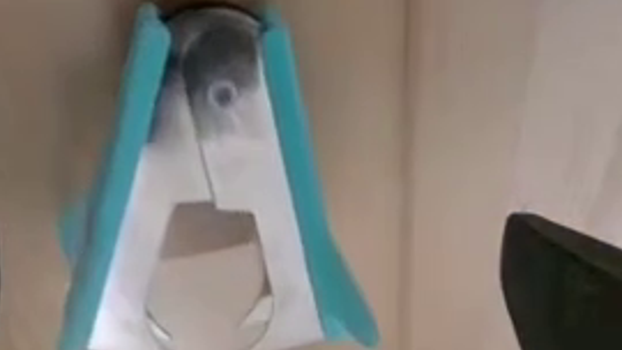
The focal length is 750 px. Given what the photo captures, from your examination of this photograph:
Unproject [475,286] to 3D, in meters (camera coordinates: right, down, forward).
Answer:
(0.033, 0.023, 0.163)

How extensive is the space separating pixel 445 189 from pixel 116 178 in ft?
0.21

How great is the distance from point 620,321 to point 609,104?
2.08 inches

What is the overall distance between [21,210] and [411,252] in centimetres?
7.3

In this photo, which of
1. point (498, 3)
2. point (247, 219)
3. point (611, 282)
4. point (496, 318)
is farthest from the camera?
point (496, 318)

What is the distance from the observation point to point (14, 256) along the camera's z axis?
0.12m

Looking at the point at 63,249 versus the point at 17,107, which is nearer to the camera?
the point at 17,107

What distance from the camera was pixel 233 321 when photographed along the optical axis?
0.15 metres

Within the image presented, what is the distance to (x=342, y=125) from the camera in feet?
0.40

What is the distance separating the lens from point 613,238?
0.16 m

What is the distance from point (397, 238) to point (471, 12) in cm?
5.0

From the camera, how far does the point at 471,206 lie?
144 millimetres

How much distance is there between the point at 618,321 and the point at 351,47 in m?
0.05

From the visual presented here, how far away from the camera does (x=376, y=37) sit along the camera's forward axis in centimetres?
11.0

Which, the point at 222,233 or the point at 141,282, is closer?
the point at 141,282

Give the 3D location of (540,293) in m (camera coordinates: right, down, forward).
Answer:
(0.029, 0.015, 0.104)

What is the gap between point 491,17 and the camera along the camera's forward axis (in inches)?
4.44

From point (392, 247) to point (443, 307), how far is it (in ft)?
0.09

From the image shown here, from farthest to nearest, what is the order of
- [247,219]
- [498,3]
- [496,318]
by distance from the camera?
[496,318]
[247,219]
[498,3]

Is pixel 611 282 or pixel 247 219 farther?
pixel 247 219

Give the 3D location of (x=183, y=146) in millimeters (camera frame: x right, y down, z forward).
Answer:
(-17, -4, 98)

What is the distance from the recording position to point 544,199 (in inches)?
5.77

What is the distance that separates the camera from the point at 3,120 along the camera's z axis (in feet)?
0.34
